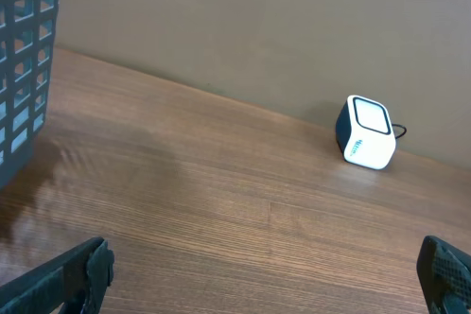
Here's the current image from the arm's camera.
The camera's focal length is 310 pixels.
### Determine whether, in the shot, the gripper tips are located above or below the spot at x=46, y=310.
Above

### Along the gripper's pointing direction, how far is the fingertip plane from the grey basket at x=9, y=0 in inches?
6.1 inches

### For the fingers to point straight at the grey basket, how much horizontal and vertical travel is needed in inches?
Left 6.7 inches, up 2.7 inches

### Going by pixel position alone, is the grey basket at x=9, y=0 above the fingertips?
Yes

